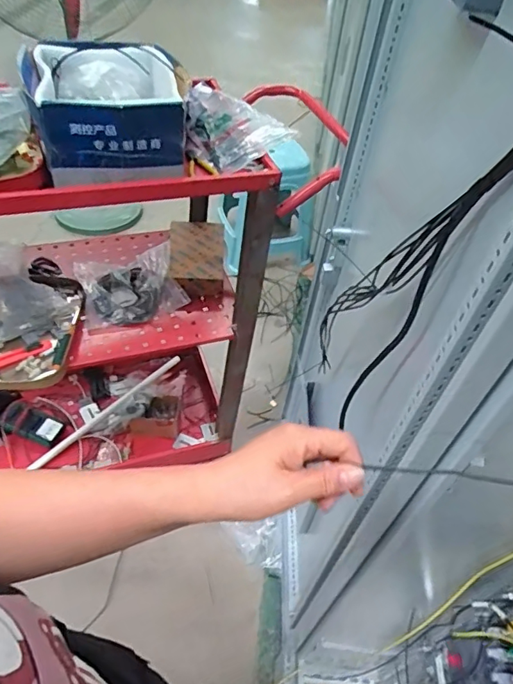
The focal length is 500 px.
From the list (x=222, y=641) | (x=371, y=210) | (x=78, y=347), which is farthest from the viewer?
(x=222, y=641)

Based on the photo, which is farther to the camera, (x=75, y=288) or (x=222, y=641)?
(x=222, y=641)

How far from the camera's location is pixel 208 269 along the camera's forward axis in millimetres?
1121

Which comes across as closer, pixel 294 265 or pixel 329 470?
pixel 329 470

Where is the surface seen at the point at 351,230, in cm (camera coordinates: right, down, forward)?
(16.5, -19.5, 87.3)

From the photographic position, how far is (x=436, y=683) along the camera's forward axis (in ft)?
2.81

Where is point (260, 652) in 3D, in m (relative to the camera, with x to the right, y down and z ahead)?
(0.010, 0.745, 1.203)

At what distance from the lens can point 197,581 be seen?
4.181 feet

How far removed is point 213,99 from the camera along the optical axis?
3.258ft

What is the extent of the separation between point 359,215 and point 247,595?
38.26 inches

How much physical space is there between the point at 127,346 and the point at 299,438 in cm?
69.9

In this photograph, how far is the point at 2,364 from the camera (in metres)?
0.94

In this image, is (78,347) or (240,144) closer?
(240,144)

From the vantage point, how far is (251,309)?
3.449ft

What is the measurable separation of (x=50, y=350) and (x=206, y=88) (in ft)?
2.02

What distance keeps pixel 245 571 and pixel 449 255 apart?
108.1 centimetres

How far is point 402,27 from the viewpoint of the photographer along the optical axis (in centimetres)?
66.1

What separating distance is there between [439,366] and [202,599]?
1.09 meters

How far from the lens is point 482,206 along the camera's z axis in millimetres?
415

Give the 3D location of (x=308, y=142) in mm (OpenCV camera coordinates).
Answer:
(284, -1098, 2756)

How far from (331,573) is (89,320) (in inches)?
26.86

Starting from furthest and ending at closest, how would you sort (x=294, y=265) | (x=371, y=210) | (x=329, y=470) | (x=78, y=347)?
(x=294, y=265) → (x=78, y=347) → (x=371, y=210) → (x=329, y=470)

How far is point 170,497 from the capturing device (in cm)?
36.8
